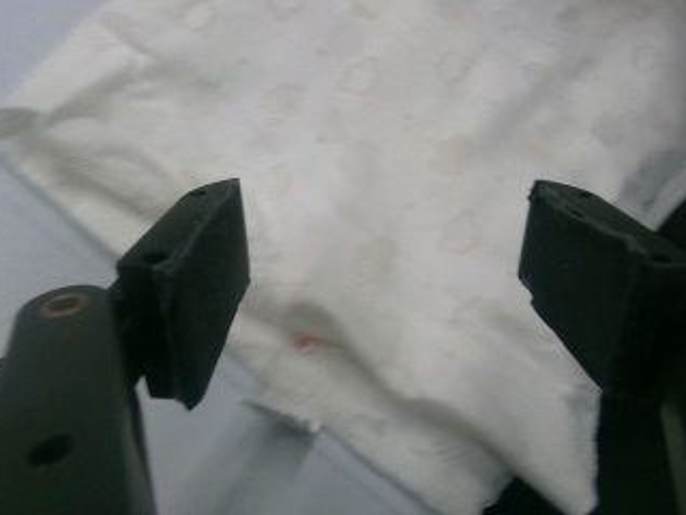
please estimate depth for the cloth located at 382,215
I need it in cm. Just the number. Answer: 17.5
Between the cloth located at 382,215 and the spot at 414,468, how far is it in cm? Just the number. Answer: 8.8
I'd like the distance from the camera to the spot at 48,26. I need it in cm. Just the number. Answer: 18.7
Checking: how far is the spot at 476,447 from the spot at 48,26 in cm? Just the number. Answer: 22.6
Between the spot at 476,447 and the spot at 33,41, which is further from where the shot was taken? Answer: spot at 33,41
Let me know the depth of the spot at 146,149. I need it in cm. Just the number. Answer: 17.1
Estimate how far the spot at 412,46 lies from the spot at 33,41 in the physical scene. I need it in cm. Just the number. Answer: 15.2
